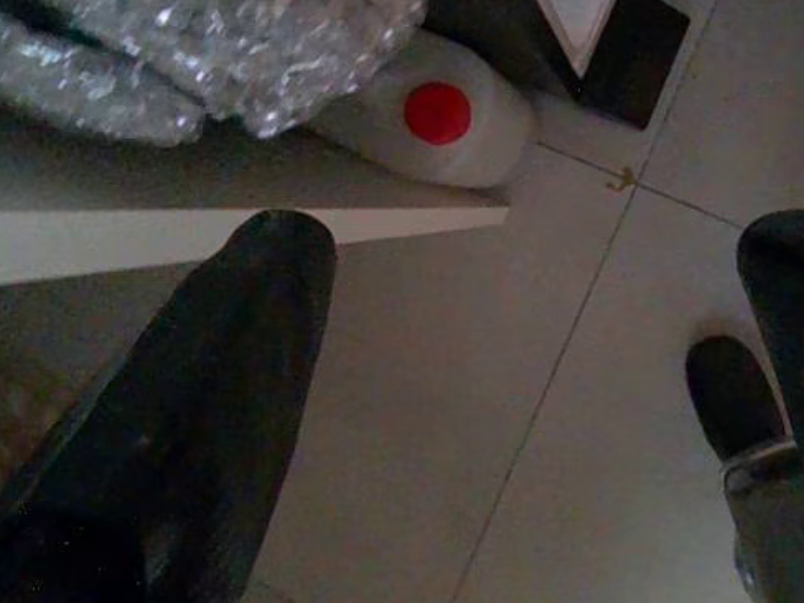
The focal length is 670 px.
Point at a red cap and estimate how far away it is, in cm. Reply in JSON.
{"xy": [437, 111], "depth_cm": 48.9}
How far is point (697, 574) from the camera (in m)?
0.64
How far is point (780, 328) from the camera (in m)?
0.09
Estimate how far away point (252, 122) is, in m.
0.17
